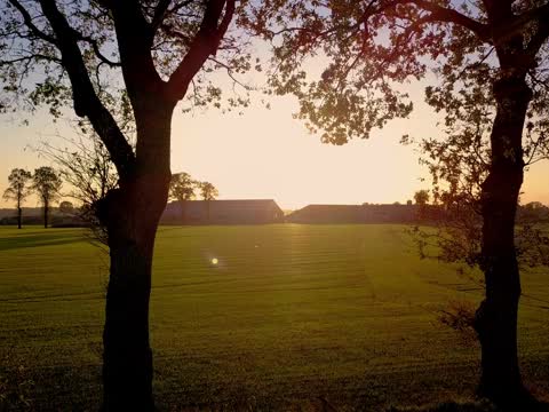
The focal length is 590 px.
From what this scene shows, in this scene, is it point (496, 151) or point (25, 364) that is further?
point (25, 364)

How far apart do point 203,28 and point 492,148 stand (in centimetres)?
608

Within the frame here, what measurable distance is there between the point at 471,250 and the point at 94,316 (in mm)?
15418

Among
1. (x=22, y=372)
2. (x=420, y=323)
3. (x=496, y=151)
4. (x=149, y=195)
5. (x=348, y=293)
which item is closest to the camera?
(x=149, y=195)

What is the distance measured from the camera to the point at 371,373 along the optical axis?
14.3 m

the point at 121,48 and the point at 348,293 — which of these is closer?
the point at 121,48

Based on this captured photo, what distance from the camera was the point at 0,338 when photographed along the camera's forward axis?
18.3 metres

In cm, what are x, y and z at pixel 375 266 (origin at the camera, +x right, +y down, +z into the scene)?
(745, 443, 4355)

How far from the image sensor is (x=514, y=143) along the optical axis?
11.4 meters

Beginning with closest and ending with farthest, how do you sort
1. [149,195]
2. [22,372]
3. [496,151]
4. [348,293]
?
[149,195] → [496,151] → [22,372] → [348,293]

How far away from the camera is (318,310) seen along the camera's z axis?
23994 millimetres

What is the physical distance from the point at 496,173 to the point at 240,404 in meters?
6.91

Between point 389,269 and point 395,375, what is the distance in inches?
1076

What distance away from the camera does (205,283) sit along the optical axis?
3370 centimetres

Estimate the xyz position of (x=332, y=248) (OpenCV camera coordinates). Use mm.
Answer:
(6209, 4626, 63460)

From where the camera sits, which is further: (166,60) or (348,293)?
(348,293)

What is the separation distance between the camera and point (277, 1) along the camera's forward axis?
37.9ft

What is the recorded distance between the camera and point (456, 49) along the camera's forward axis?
39.9 ft

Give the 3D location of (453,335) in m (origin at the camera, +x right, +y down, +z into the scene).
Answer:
(5.69, 4.13, 18.87)

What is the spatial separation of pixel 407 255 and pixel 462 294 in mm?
23881

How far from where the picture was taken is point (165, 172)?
9.51 metres

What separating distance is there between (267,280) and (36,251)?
35.0 metres

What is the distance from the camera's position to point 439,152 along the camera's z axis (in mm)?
11811
